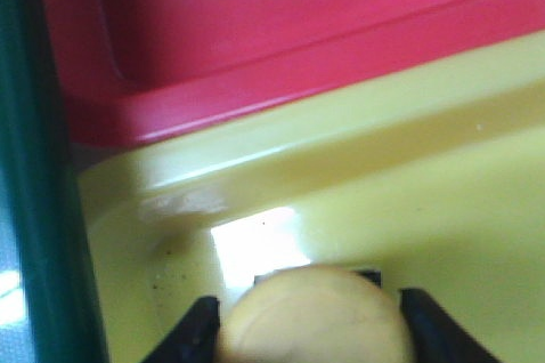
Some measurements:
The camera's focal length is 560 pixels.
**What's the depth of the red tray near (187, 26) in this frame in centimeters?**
19.4 centimeters

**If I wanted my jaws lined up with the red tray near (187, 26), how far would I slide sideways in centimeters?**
4.5 centimeters to the left

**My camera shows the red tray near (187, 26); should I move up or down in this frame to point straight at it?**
up

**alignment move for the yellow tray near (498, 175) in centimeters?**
5.8 centimeters to the right; 1.0 centimeters up

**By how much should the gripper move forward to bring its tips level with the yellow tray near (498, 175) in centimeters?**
7.2 centimeters

